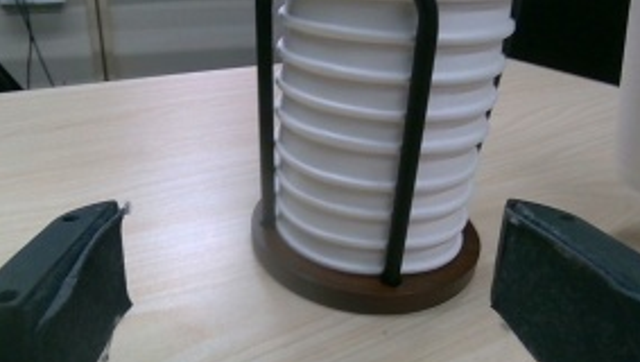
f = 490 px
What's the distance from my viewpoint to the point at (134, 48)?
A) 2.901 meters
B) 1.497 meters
B)
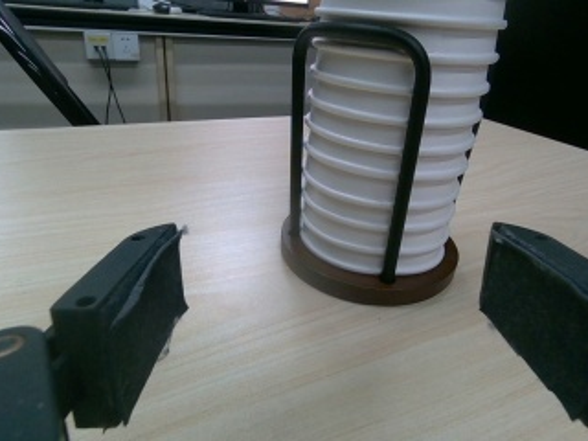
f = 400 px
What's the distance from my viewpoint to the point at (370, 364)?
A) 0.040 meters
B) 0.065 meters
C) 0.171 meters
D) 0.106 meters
C)
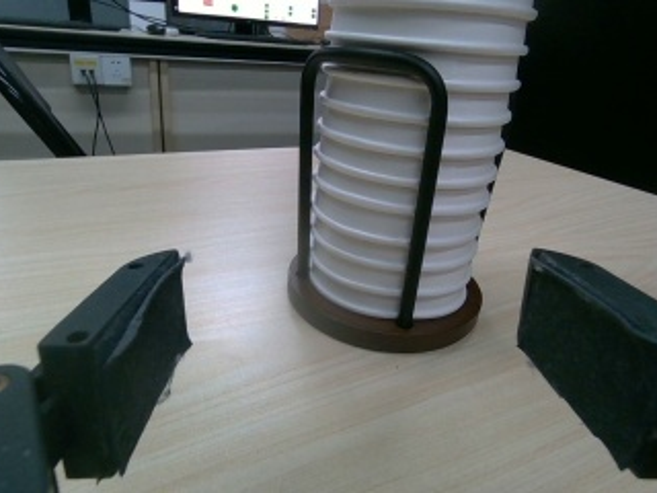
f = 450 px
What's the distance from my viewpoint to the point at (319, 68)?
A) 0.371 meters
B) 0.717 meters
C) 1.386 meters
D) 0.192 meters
D)
